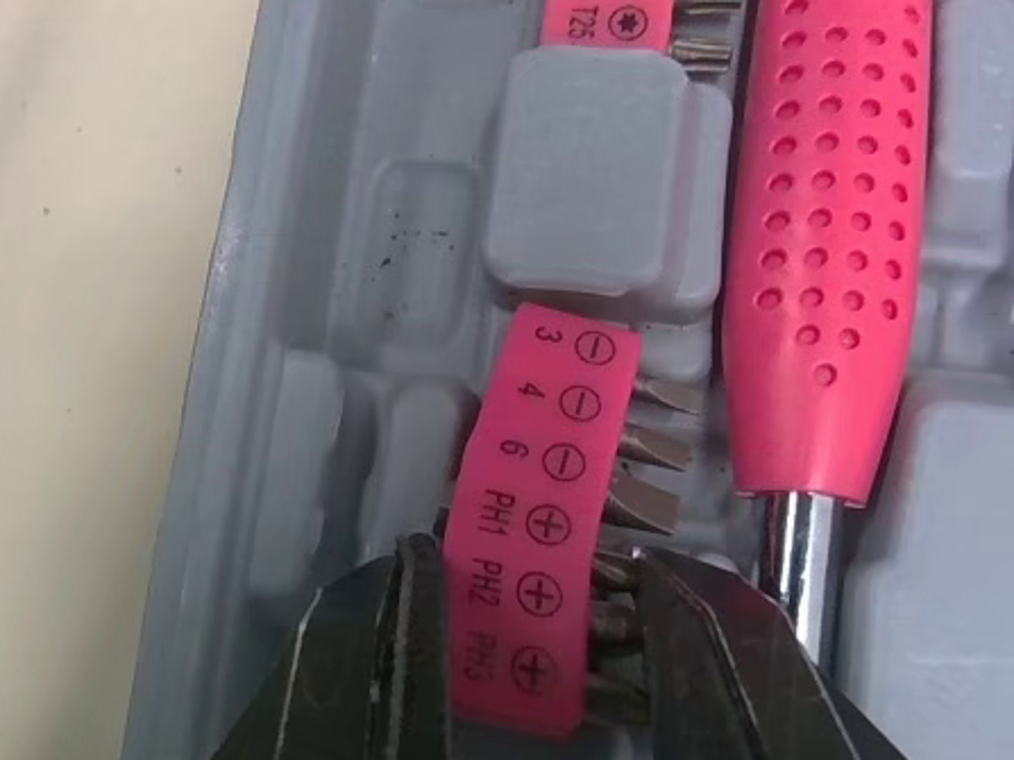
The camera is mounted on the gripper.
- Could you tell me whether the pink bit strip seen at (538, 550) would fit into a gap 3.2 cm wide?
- yep
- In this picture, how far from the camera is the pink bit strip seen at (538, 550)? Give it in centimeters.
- 9.5 cm
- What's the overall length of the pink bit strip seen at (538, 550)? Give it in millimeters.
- 47 mm
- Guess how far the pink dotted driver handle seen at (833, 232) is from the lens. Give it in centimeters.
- 9.7 cm
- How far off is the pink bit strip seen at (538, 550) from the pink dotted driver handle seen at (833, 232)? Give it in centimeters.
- 4.8 cm
